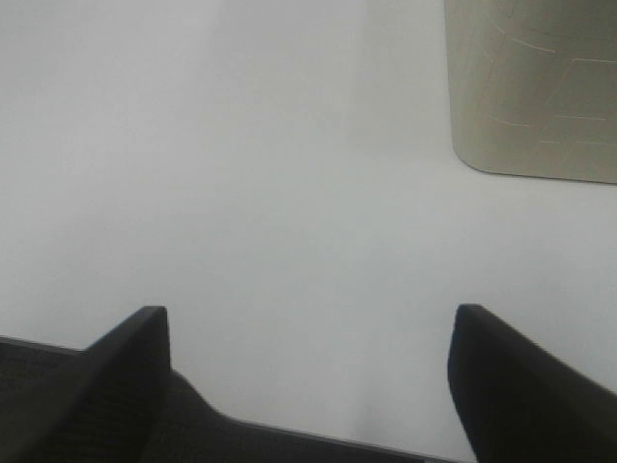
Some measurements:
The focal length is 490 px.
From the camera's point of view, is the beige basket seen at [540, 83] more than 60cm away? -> nope
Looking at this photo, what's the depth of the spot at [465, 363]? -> I'd say 11.2cm.
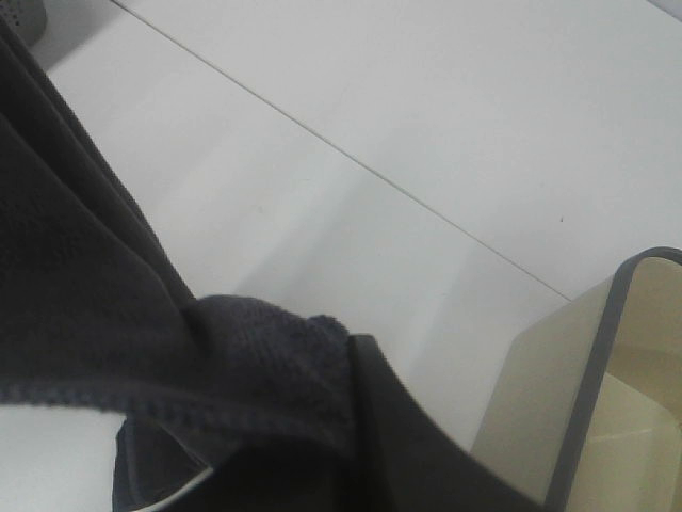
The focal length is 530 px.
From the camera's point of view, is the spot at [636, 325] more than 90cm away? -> nope
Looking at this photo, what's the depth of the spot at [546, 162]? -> I'd say 68.4cm.
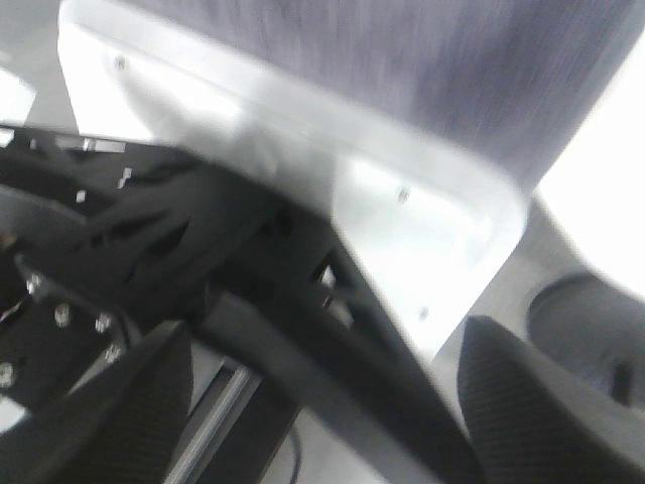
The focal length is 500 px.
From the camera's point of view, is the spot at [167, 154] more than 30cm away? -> yep
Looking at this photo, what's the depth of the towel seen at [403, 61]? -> I'd say 15.1cm.
